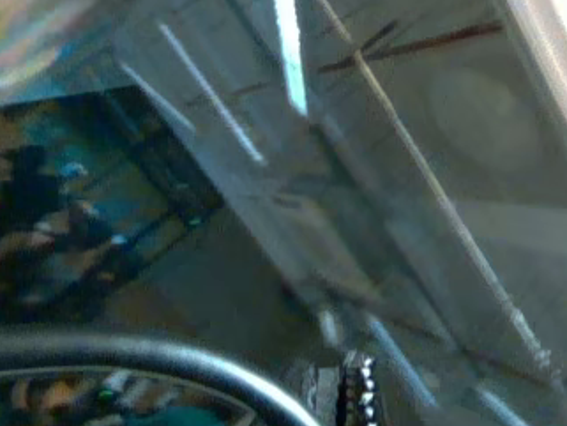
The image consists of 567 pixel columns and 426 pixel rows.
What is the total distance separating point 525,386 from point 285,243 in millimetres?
1822

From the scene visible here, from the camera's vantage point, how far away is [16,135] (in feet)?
10.12

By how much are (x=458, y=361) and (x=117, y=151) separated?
102.80 inches

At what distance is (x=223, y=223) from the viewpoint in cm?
369.1

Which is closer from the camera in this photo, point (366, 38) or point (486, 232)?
point (366, 38)

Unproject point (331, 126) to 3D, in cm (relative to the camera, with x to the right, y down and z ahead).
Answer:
(27.6, -49.1, 323.3)

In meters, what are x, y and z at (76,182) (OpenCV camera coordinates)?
(-1.094, -0.164, 3.187)

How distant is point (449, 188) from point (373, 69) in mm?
779

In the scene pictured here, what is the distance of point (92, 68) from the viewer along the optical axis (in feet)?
11.04

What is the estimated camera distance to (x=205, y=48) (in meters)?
3.37

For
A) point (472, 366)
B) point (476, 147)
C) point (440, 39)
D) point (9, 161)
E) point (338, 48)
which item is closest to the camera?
point (476, 147)

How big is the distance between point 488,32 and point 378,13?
53.7cm

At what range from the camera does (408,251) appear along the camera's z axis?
357.3 cm

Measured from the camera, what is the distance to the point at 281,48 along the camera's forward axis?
106.92 inches

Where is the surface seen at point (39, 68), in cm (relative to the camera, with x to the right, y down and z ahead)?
(-132.5, -79.7, 325.1)

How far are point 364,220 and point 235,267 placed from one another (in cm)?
88.3

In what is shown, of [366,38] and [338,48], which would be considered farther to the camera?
[338,48]

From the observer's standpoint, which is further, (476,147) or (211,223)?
(211,223)

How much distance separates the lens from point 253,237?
3.77 metres

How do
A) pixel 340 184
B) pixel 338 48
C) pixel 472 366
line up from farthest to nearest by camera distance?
pixel 472 366, pixel 340 184, pixel 338 48

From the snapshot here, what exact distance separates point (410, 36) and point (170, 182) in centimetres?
175.2

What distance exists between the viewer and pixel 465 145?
204.8 centimetres

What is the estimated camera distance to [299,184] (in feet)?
12.50
